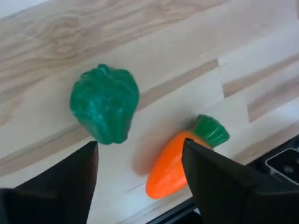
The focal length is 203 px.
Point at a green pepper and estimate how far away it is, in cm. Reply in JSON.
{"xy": [104, 103], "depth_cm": 12.7}
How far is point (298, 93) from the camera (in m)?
0.237
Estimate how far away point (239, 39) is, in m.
0.192
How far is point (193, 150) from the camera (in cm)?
9.1
